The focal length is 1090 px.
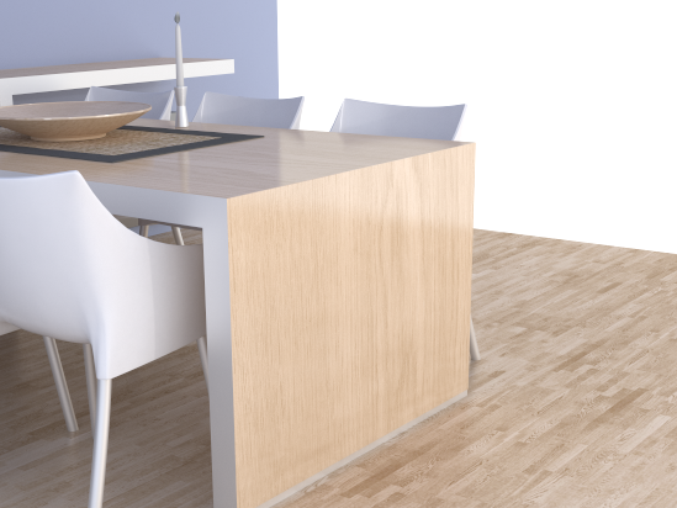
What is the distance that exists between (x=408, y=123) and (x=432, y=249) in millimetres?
679

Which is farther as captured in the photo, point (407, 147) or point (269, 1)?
point (269, 1)

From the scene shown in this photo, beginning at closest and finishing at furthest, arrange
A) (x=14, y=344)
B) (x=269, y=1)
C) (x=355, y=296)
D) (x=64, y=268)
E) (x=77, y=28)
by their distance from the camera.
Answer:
(x=64, y=268) < (x=355, y=296) < (x=14, y=344) < (x=77, y=28) < (x=269, y=1)

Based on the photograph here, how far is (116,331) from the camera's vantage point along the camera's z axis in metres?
2.19

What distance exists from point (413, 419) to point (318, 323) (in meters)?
0.56

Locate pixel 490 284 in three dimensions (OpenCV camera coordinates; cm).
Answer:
(59, 12, 435)

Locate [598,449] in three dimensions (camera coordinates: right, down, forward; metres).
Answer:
(0.65, 0.49, 2.75)

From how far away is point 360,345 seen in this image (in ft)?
8.66

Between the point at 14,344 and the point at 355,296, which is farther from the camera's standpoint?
the point at 14,344

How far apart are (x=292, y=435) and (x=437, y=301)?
25.5 inches

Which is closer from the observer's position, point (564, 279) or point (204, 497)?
point (204, 497)

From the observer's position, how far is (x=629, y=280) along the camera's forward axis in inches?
173

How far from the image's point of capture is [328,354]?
2.53 meters

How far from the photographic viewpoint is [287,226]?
2.35 meters

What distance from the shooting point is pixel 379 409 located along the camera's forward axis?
2.75 metres

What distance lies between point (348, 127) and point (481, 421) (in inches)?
41.8

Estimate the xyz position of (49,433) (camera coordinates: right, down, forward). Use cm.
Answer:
(-77, 48, 284)

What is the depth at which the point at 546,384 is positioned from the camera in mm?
3220

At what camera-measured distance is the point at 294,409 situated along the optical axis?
2452 mm

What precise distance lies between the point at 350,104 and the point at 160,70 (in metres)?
1.39

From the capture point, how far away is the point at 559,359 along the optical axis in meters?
3.44

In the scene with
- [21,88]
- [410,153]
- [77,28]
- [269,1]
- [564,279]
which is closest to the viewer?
[410,153]

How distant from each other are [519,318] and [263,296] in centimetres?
177
